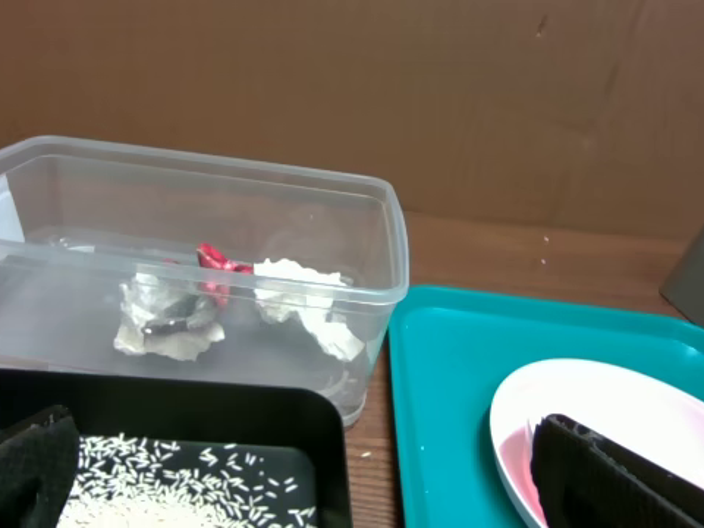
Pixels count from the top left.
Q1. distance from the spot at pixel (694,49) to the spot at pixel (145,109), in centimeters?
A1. Just about 62.3 centimeters.

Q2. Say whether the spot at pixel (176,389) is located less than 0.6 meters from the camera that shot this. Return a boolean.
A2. true

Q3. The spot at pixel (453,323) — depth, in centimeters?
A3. The camera is 42.3 centimeters from the spot at pixel (453,323).

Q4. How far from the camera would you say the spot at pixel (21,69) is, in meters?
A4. 0.533 meters, roughly.

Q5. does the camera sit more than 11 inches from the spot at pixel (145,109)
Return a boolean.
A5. true

